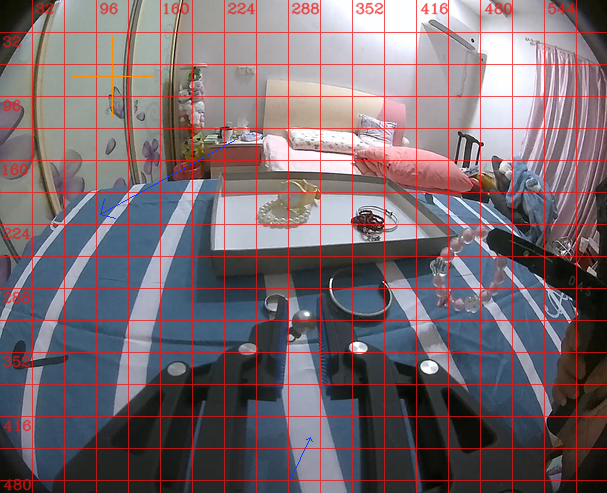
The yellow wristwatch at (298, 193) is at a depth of 32.2 cm.
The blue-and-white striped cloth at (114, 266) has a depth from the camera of 20.5 cm.
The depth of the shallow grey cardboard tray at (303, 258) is 22.9 cm.
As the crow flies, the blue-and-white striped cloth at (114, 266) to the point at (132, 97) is 138.5 cm.
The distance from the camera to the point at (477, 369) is 15.5 cm.
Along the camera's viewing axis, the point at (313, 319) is 11.4 cm out.
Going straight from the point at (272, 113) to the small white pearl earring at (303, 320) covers 216.4 cm.
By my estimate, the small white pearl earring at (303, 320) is 11.2 cm from the camera.
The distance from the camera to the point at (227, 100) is 174.3 cm.
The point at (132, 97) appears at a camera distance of 88.0 cm.
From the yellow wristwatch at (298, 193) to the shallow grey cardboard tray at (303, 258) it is 12.7 cm.
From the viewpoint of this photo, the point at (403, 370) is 6.6 cm away.
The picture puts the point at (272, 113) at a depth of 185.3 cm.
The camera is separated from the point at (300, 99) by 182.1 cm.
